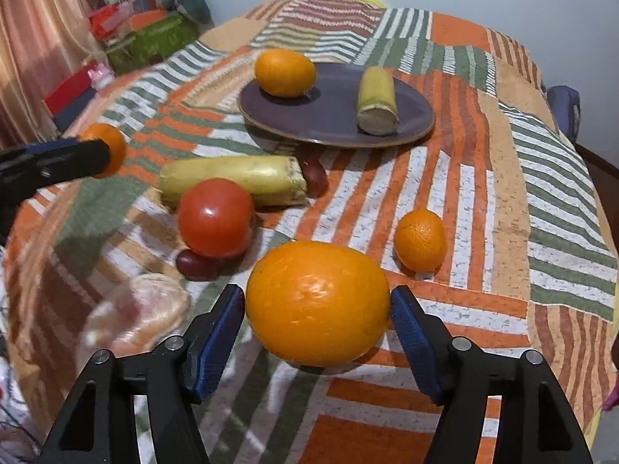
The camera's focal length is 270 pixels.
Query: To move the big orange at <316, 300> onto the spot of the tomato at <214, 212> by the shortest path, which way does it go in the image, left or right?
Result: Left.
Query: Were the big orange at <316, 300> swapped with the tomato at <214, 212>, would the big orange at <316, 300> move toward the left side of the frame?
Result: Yes.
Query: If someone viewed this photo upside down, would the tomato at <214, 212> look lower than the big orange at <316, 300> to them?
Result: Yes.
